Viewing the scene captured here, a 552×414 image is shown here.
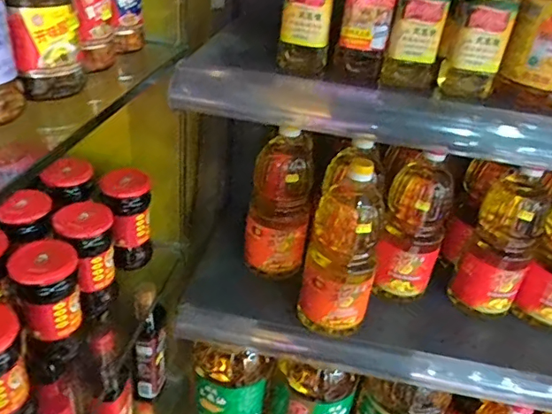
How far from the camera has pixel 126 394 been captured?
30.08 inches

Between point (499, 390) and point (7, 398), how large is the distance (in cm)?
64.5

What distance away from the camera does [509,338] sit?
81.4cm

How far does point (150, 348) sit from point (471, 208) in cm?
58.0

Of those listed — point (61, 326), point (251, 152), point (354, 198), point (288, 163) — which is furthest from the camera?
point (251, 152)

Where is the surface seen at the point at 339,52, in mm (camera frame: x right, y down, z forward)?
(80, -196, 628)

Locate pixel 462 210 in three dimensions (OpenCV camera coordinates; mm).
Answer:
(315, 7, 835)

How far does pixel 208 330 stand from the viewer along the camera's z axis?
31.30 inches

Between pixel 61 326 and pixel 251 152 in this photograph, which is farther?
pixel 251 152

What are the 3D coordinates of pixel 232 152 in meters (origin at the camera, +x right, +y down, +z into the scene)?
(-0.089, -0.111, 1.010)

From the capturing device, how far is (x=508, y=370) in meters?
0.722

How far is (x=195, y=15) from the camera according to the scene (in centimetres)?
99.1

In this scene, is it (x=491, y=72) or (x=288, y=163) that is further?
(x=288, y=163)

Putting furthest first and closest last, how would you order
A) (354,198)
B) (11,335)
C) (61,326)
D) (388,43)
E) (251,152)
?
1. (251,152)
2. (354,198)
3. (388,43)
4. (61,326)
5. (11,335)

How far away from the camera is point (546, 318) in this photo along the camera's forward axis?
0.792m

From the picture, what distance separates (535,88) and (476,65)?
7.2 cm

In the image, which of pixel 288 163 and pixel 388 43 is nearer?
pixel 388 43

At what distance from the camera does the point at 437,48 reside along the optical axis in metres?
0.599

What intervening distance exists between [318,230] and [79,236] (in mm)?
314

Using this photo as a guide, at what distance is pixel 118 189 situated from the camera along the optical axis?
657 millimetres

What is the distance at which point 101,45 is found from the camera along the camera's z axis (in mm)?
485

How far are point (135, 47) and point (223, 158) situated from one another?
1.522 ft

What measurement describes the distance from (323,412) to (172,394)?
290 millimetres
